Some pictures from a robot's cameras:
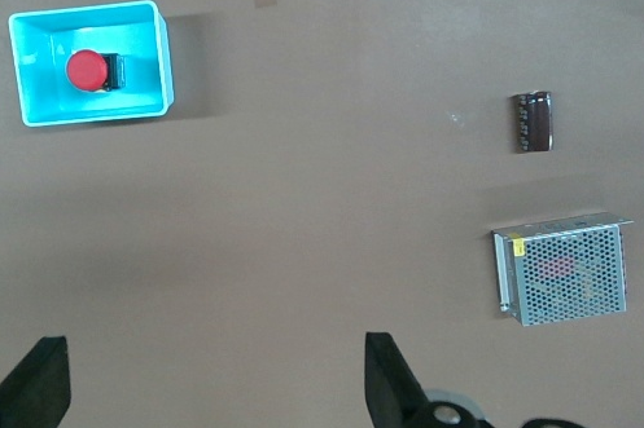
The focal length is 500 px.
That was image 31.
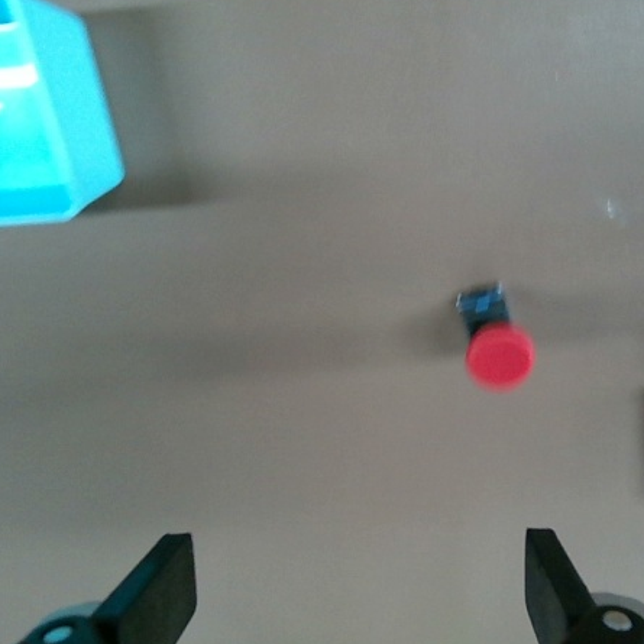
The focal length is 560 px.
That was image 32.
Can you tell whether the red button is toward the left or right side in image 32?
Right
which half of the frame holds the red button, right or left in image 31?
Left
